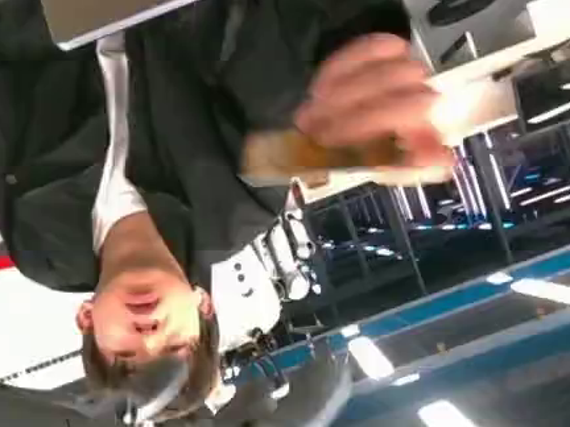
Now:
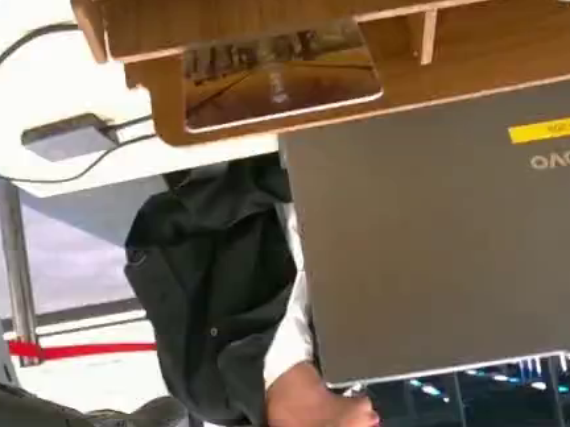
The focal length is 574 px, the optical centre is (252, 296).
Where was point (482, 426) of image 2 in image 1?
[436, 275]
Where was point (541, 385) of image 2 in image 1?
[487, 226]
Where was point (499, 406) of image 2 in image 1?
[452, 255]
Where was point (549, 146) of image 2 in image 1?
out of view
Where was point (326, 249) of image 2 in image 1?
out of view
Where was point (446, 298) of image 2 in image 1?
out of view
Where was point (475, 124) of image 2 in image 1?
out of view
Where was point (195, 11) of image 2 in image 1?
out of view
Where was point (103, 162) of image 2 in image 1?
out of view
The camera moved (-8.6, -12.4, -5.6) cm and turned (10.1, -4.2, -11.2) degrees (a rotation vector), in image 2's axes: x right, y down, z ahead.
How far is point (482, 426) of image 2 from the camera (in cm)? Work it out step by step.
Match in image 1: (436, 275)
Lens distortion: small
With the camera's turn undone = (436, 275) rotated by (-10.1, 4.2, 11.2) degrees = (477, 419)
Parallax in y = 419 - 426 = -7 px, too small to triangulate
Depth ~ 564.8 cm
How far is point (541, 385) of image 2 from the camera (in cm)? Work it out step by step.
Match in image 1: (487, 226)
Lens distortion: small
With the camera's turn undone = (487, 226) rotated by (-10.1, 4.2, 11.2) degrees = (537, 379)
Parallax in y = 379 - 385 = -6 px, too small to triangulate
Depth ~ 568.2 cm
